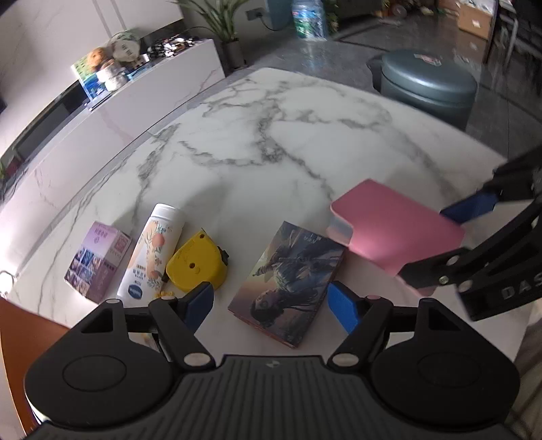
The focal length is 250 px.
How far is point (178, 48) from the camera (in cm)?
111.9
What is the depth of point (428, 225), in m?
0.163
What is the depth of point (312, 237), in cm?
19.5
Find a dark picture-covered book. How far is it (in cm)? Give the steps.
Location: (281, 297)
Edges: (256, 263), (323, 300)
Apparent span = √((323 − 256)² + (300 − 263)²) = 77 px
Actual span ≈ 5.7 cm
Depth = focal length × actual span ÷ apparent span = 250 × 5.7 ÷ 77 = 18.5 cm
